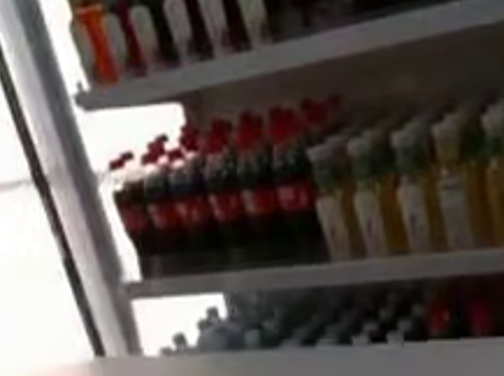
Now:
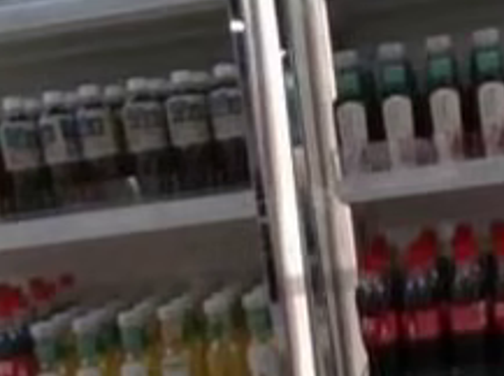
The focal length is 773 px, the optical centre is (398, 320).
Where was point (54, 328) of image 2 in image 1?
[329, 151]
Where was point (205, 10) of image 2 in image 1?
out of view
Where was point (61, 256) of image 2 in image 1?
[329, 75]
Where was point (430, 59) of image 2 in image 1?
out of view
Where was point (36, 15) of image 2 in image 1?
out of view
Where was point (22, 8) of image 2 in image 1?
out of view
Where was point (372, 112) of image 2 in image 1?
out of view
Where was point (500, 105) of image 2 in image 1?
out of view
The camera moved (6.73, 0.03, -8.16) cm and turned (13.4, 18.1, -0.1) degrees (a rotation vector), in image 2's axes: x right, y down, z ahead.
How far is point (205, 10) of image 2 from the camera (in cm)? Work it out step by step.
In image 1: out of view, so can't triangulate
Estimated depth ≈ 126.8 cm
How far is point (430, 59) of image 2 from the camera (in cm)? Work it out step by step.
In image 1: out of view, so can't triangulate
Estimated depth ≈ 118.7 cm
